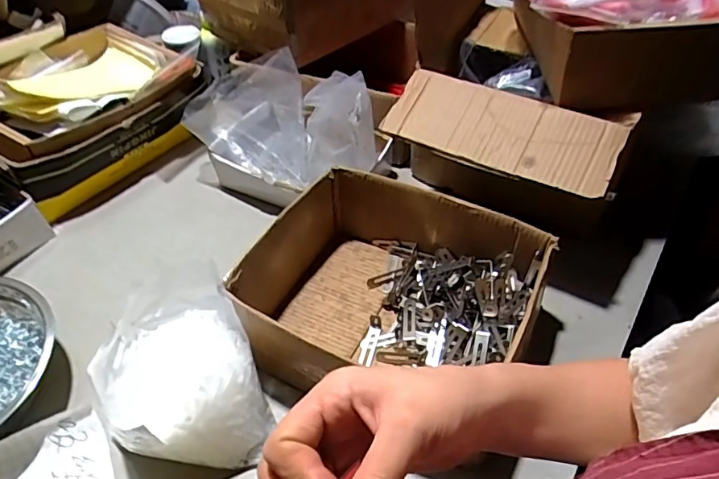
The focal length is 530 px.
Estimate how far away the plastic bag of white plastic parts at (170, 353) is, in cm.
56.1
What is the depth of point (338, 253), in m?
0.578
